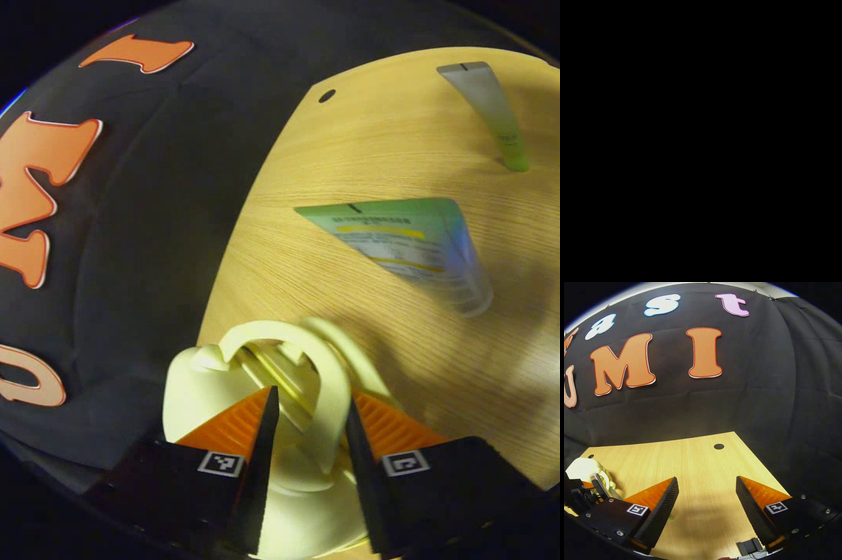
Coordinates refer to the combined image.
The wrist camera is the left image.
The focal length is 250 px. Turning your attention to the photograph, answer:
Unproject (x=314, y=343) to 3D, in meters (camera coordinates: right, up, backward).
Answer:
(0.018, -0.040, -0.130)

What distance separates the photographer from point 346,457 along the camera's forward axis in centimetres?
9.1

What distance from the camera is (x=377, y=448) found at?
65 millimetres

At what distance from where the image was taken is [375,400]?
10.1 cm

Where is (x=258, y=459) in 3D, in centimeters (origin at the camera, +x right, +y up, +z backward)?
(-1.0, -7.4, -6.7)

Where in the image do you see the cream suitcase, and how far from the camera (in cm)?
(329, 400), 10.7 cm

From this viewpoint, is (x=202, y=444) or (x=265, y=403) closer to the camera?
(x=202, y=444)

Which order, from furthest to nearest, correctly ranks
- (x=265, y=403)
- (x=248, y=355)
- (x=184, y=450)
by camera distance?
(x=248, y=355)
(x=265, y=403)
(x=184, y=450)

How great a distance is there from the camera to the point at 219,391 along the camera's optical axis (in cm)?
14.5

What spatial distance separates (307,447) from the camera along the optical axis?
96 mm

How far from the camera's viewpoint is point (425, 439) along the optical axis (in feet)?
0.204

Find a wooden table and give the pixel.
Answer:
(354, 155)

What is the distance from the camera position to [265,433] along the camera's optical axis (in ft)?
0.276

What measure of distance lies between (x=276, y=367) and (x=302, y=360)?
0.060ft

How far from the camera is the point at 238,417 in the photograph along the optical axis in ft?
0.309

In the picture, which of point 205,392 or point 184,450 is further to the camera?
point 205,392

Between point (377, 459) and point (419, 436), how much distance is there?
2.3cm

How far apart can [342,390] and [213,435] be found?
6.6 centimetres
